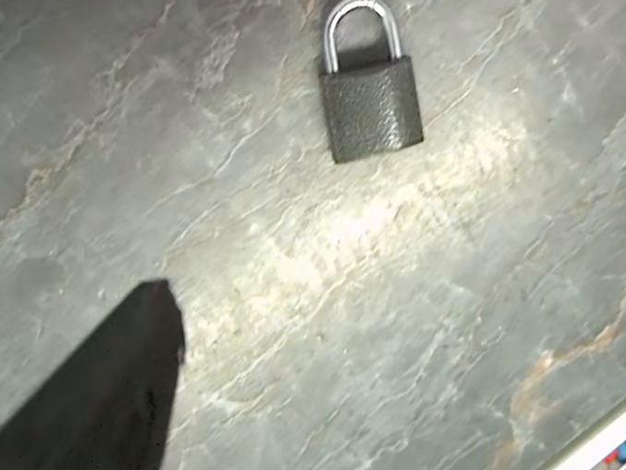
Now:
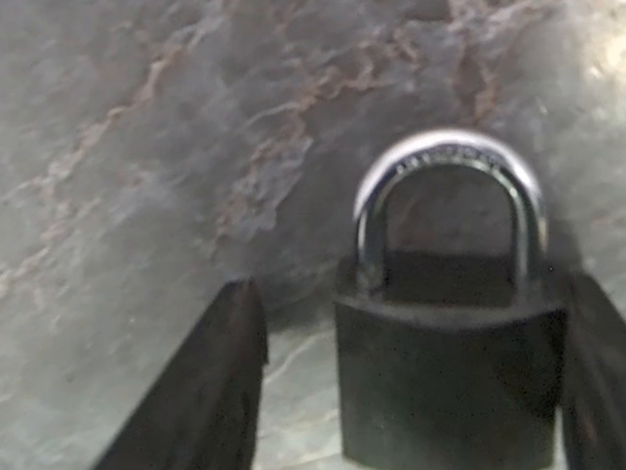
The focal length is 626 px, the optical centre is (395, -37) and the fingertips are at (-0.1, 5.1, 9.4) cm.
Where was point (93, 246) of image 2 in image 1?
[132, 104]
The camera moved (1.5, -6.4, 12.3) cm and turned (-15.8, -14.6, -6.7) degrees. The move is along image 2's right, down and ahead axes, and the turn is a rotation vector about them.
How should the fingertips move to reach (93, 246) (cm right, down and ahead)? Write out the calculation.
Same point in image 1: (132, 104)
Lens distortion: small
With the camera's turn undone = (132, 104) rotated by (15.8, 14.6, 6.7) degrees = (305, -95)
Disparity in y = -95 − 246 = -341 px
Pixels from centre = -95 − (-37) = -58 px
Depth = (focal length × move down − pixels from centre × move ahead) / disparity = (626 × (-6.4) − (-58) × 12.3) / (-341) = (-4006.4 − (-713.4)) / (-341) = -3293 / (-341) = 9.7 cm
Right of the camera ≈ -4.7 cm
Down from the camera ≈ 4.1 cm
Offset = (right, down, depth) − fingertips = (-4.7, 4.1, 9.7) − (-0.1, 5.1, 9.4) = (-4.6, -1.0, 0.3) cm
Would closing now pinch that exact spot? maybe
